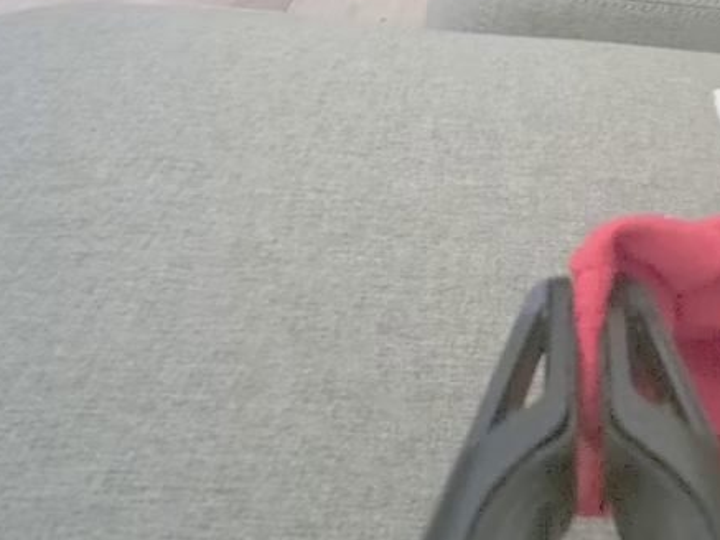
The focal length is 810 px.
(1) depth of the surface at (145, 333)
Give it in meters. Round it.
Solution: 0.23
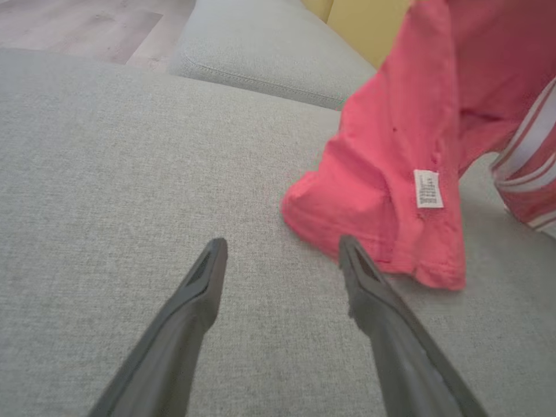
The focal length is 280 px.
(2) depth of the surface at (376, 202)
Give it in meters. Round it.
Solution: 0.19
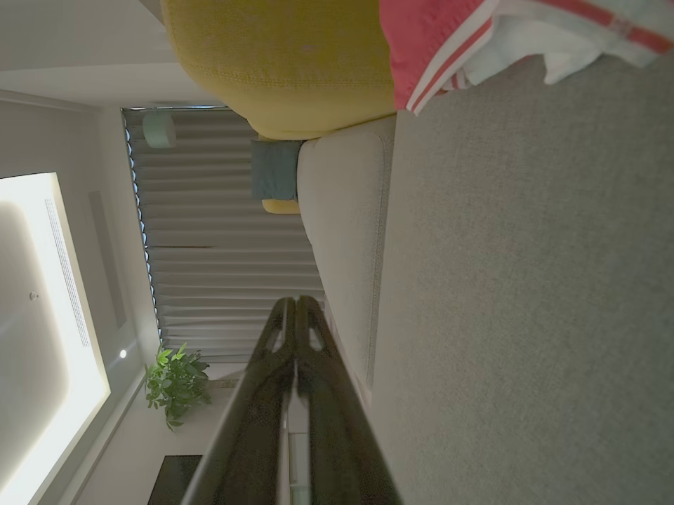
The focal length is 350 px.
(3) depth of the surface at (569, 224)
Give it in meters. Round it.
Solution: 0.16
